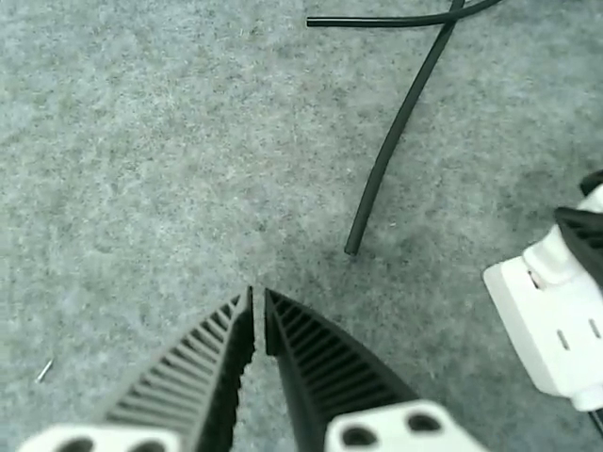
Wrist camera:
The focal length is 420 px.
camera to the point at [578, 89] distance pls Approximately 189mm.
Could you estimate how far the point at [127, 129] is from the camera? Approximately 195mm.
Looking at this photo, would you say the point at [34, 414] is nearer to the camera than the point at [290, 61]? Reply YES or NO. YES.
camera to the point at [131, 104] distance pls Approximately 198mm.
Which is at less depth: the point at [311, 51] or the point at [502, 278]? The point at [502, 278].
